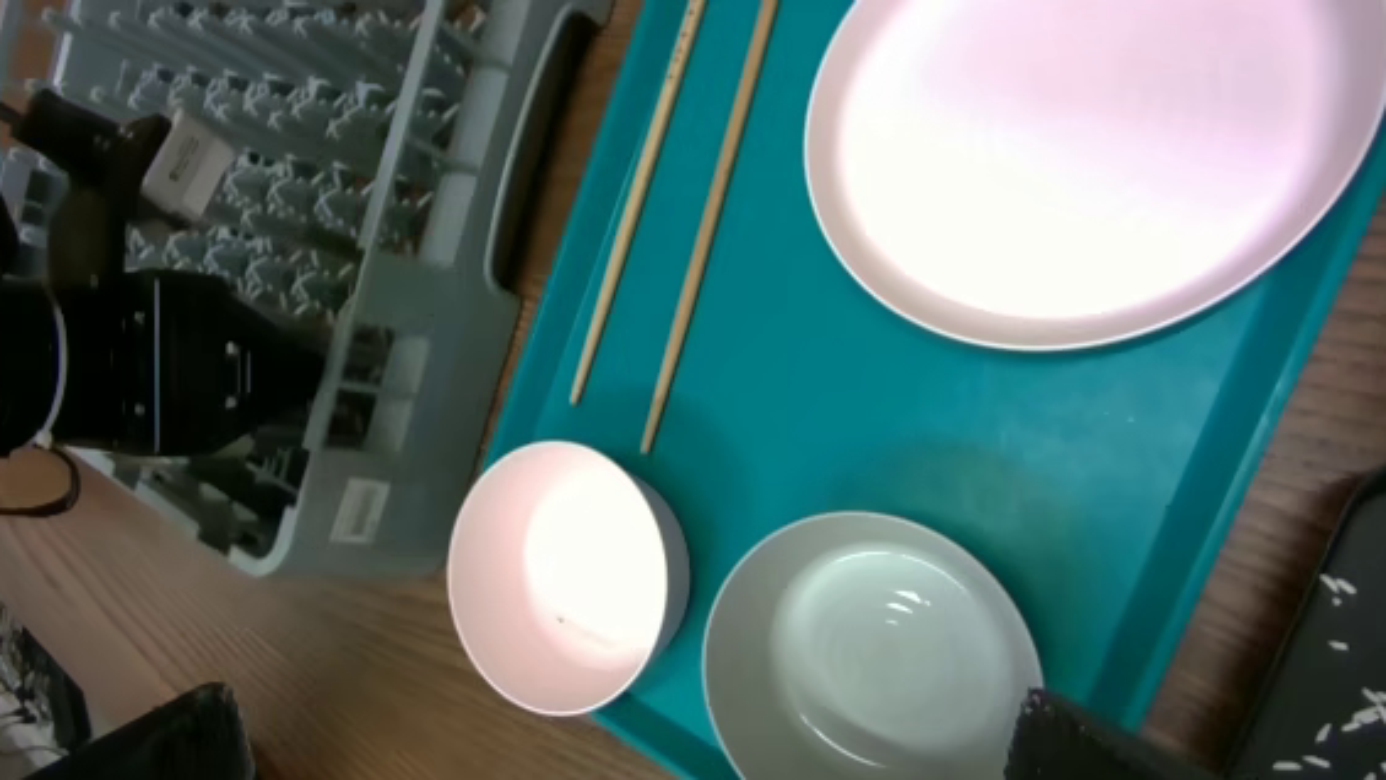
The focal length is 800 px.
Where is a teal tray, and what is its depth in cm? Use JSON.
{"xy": [1075, 457], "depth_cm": 29.5}
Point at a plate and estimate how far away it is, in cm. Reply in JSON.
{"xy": [1080, 155], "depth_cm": 30.3}
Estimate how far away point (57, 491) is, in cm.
68.6
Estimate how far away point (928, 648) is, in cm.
30.9
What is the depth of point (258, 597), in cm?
53.1
